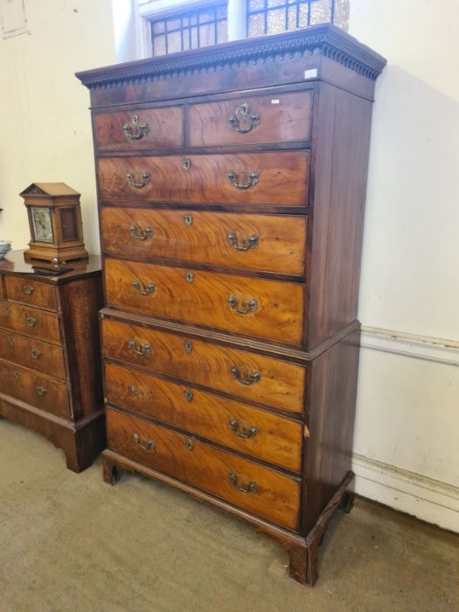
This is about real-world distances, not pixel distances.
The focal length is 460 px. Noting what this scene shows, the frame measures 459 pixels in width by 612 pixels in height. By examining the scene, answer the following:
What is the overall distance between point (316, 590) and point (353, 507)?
1.44ft

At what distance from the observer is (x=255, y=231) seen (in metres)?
1.32

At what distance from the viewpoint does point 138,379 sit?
68.3 inches

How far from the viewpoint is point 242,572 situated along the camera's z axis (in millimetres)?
1515

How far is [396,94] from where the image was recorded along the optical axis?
1.50 meters

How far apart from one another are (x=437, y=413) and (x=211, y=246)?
1017 mm

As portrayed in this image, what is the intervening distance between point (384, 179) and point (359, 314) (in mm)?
491

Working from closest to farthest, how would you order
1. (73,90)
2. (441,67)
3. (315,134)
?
(315,134)
(441,67)
(73,90)

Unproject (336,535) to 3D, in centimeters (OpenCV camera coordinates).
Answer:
(39, 84, 167)

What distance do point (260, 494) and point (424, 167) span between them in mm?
1207

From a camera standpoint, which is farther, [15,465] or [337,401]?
[15,465]

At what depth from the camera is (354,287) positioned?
64.1 inches

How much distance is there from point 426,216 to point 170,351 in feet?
3.25

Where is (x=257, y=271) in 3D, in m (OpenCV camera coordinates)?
(0.08, -0.10, 1.34)

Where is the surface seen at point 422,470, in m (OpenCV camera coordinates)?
(0.73, 0.62, 1.72)

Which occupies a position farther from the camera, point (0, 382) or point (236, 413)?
point (0, 382)

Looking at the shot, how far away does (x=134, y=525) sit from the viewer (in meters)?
1.72

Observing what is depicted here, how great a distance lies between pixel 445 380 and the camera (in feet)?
5.28

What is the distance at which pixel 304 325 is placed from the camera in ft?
4.27

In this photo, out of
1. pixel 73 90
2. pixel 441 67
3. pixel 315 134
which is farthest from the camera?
pixel 73 90

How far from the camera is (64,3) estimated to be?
216 centimetres

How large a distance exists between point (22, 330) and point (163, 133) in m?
1.14

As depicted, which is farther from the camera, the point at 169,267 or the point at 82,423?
the point at 82,423
